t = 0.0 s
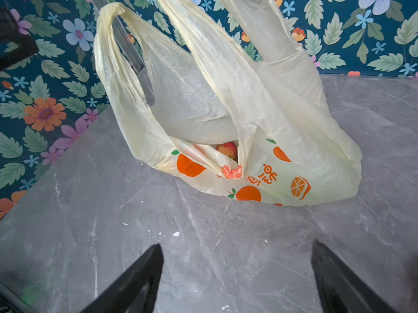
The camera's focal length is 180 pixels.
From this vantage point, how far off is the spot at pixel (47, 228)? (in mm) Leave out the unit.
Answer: 490
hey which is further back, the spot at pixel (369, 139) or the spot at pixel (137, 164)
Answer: spot at pixel (137, 164)
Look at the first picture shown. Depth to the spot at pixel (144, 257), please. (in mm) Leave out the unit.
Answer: 87
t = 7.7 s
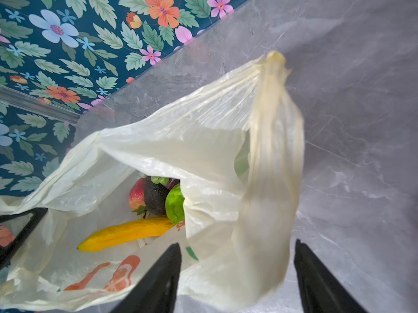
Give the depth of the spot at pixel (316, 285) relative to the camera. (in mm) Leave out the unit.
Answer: 67
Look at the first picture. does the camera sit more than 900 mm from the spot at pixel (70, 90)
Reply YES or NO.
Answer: NO
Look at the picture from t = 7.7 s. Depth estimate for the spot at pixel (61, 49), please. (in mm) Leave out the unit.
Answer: 538
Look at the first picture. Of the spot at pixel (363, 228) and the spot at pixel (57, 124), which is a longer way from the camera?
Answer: spot at pixel (57, 124)
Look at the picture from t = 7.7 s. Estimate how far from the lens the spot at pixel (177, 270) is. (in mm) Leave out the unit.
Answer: 89
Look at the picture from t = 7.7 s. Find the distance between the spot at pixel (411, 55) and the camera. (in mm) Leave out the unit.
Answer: 188
